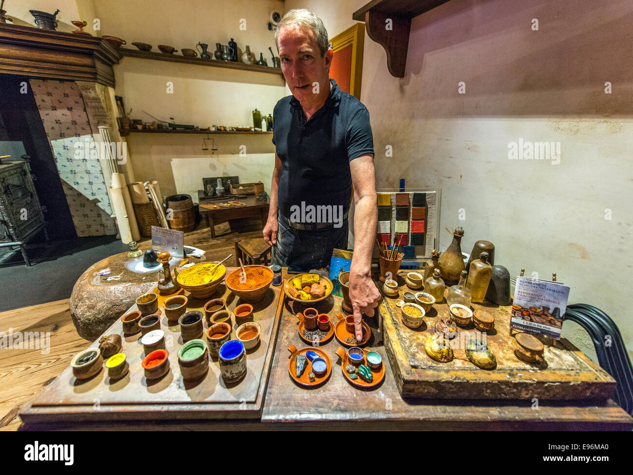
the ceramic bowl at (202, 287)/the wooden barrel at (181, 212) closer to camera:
The ceramic bowl
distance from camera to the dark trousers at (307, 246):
52.4 inches
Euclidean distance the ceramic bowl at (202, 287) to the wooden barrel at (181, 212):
84.5 inches
